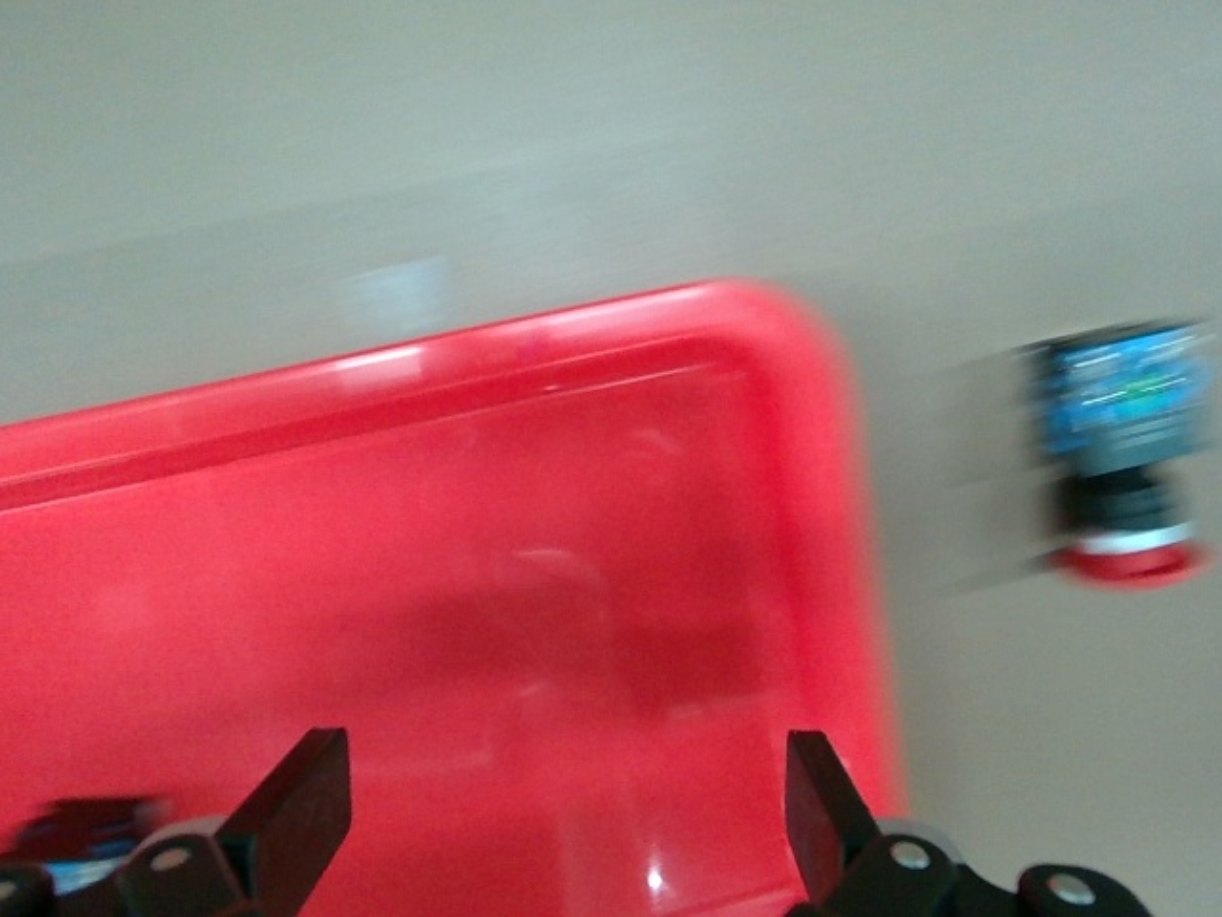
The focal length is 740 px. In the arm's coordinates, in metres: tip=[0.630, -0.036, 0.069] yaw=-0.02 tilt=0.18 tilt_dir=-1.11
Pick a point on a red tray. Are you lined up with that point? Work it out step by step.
Red tray: at (545, 553)
Going straight down, the gripper lands at: (565, 607)
Error right in the picture ≈ -0.005 m
Error up in the picture ≈ 0.019 m
Picture right, in the arm's axes = (cos(yaw), sin(yaw)) = (cos(-0.02), sin(-0.02)) = (1.000, -0.020)
Picture up, in the arm's axes = (-sin(yaw), cos(yaw)) = (0.020, 1.000)
Move = error right × picture right + error up × picture up = -0.005 × (1.000, -0.020) + 0.019 × (0.020, 1.000) = (-0.005, 0.019) m
Goal = tip + move = (0.630, -0.036) + (-0.005, 0.019) = (0.625, -0.017) m
Distance to move = √((-0.005)² + 0.019²) = 0.01965 m
Lined up (within 0.02 m)? 0.01965 < 0.02, so yes
